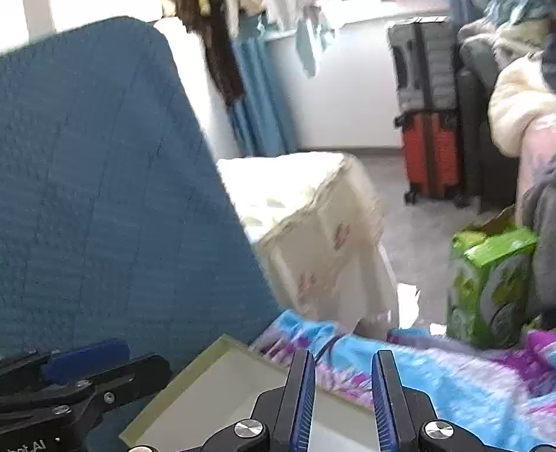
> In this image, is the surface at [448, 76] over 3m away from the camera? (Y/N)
N
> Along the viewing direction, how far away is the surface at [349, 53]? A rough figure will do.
1.99m
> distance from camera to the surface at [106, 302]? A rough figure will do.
0.35m
